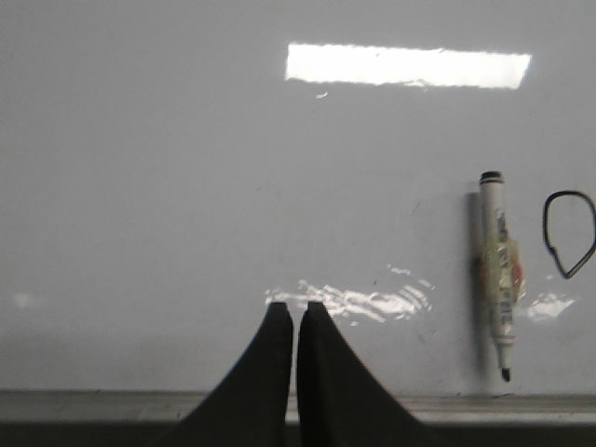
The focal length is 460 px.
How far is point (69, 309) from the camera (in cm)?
28.9
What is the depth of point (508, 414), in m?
0.29
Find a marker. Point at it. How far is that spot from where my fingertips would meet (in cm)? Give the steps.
Where the fingertips would meet: pixel (297, 335), depth ≈ 11.6 cm
Marker: pixel (501, 269), depth ≈ 29.8 cm
Forward = object depth − fingertip depth = 29.8 − 11.6 = 18.2 cm
Right of the fingertips ≈ 13.1 cm
Down from the fingertips ≈ 0.9 cm
Total distance = √(forward² + right² + down²) = √(18.2² + 13.1² + 0.9²) = 22.4 cm
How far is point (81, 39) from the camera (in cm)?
33.7
